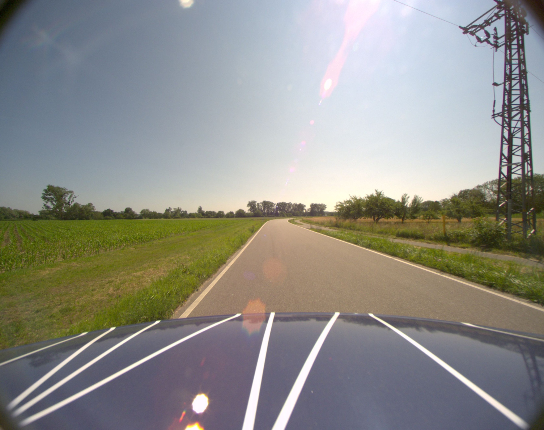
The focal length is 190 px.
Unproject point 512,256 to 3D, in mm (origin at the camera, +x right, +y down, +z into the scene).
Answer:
(10862, 1782, 8679)

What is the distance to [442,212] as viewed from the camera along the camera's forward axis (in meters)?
31.4

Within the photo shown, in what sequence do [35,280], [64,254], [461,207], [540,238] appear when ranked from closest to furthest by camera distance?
[35,280], [540,238], [64,254], [461,207]

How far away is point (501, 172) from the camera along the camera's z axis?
10.2 meters

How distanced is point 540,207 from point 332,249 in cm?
9294

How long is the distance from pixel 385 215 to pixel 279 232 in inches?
1079

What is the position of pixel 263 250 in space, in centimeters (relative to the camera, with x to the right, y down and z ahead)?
(-48, 164, 938)

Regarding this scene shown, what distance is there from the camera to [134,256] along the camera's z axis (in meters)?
11.6

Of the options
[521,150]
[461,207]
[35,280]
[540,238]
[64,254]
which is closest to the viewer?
[35,280]

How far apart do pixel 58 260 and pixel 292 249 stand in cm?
1340

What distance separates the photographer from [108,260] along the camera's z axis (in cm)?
1049

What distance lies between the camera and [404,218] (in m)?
33.3

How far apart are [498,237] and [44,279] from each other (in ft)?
68.9

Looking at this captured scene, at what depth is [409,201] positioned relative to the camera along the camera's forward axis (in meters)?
31.7

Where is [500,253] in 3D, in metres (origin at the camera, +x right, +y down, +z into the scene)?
(10.88, 1.73, 9.14)

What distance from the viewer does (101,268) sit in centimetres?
873

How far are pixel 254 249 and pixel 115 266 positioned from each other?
6636 millimetres

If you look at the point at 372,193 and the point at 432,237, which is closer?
the point at 432,237

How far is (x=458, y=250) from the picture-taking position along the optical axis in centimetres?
1066

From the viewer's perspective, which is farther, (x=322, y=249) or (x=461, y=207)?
(x=461, y=207)

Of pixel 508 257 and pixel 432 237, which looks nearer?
pixel 508 257

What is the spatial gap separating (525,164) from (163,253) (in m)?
21.0

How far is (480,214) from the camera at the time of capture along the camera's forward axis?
2990 centimetres
